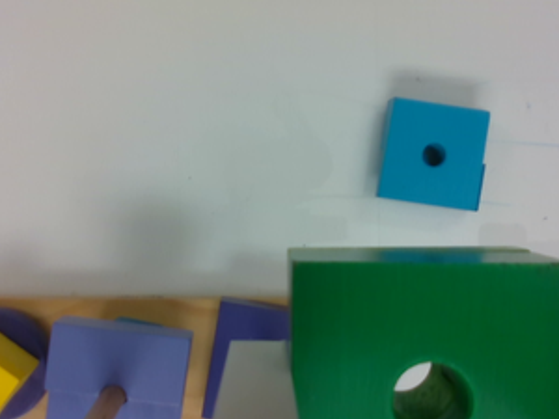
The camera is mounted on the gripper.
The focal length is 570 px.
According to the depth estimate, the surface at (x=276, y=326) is 379 millimeters from the camera.
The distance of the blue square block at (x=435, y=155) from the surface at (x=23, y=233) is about 295 millimeters.
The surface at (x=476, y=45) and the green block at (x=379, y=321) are 363 millimeters apart.
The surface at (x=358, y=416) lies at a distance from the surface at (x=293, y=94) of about 327 millimeters.
